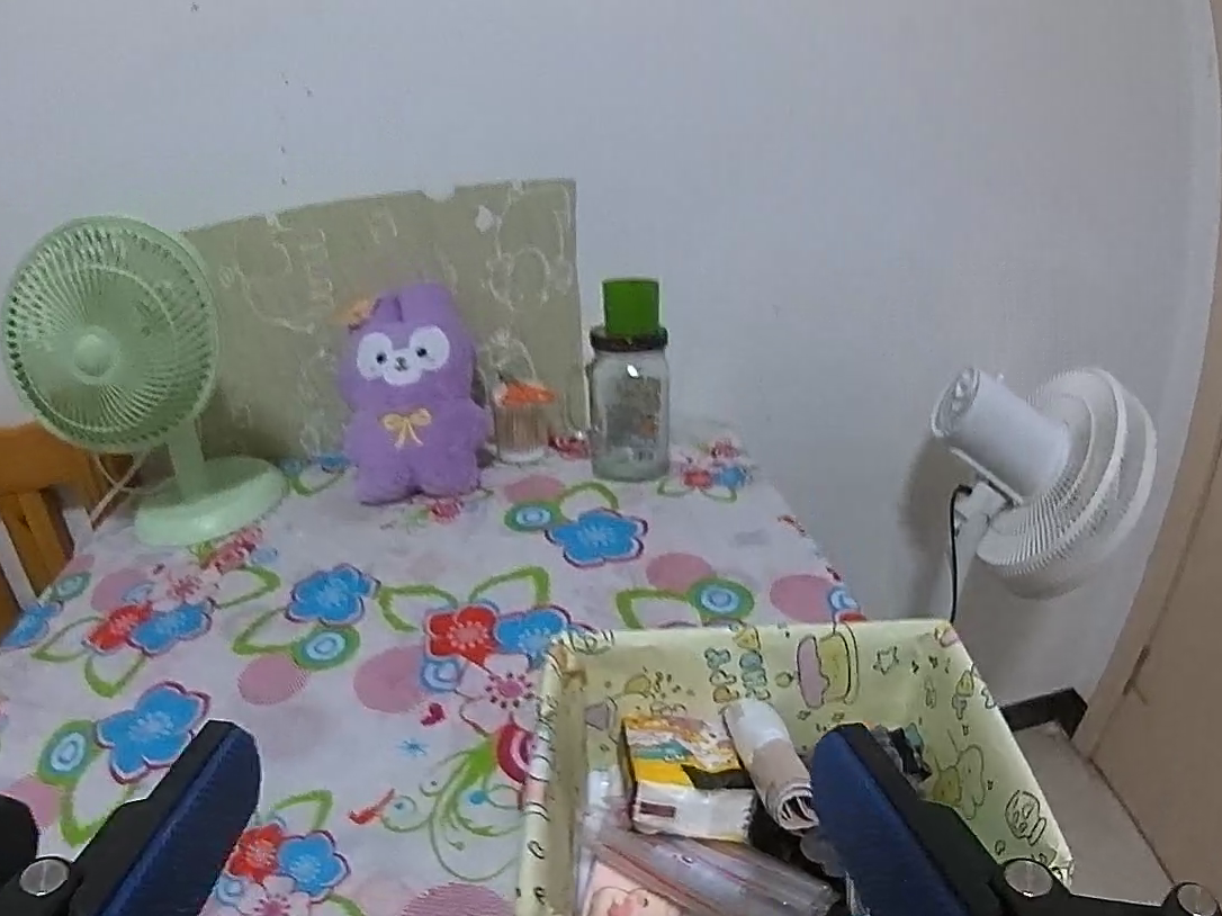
Operator: Suppose two grippers wait at opposite side edges of the image. Which one, right or left, has the shorter reach to the white floor fan? Answer in JSON.
Robot: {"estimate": "right"}
Operator: To keep the purple plush in view, which half of the photo should you cover, the right or left? Answer in JSON.
Robot: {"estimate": "right"}
Operator: One statement says the pale yellow fabric basket at x=898, y=675 is right of the image centre; another says it is left. Which should be accepted, the first or the second? Answer in JSON.
Robot: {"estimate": "the first"}
Operator: If the robot clears objects from left to right in the image, which does it pick first, the purple plush or the white floor fan? Answer in JSON.
Robot: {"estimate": "the purple plush"}
